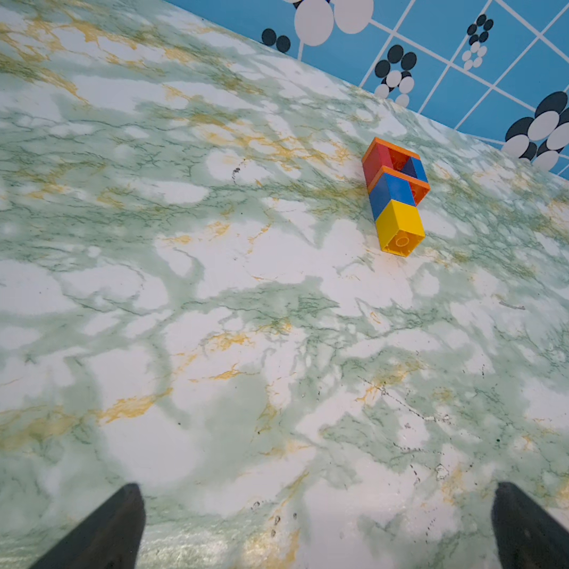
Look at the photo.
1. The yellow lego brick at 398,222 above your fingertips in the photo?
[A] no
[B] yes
B
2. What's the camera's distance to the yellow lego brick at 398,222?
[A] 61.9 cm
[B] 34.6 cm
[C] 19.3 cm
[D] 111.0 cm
B
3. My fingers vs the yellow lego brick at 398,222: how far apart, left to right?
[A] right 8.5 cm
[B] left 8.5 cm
A
